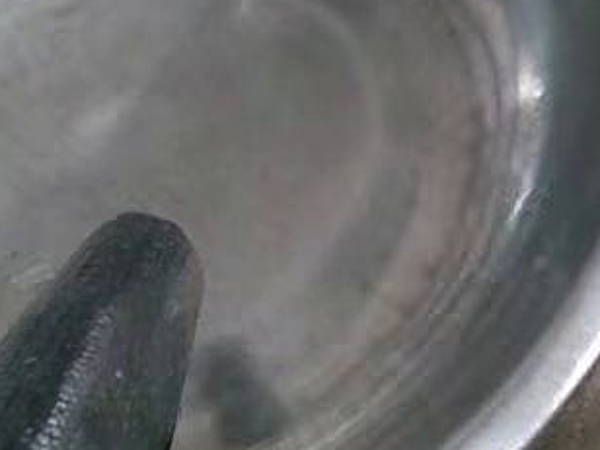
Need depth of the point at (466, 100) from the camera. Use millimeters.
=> 148 mm
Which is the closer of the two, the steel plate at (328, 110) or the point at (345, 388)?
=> the point at (345, 388)
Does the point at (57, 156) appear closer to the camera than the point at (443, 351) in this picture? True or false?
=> false
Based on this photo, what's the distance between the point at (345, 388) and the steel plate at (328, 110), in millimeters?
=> 59 mm
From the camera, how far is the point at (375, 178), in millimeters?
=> 145 mm
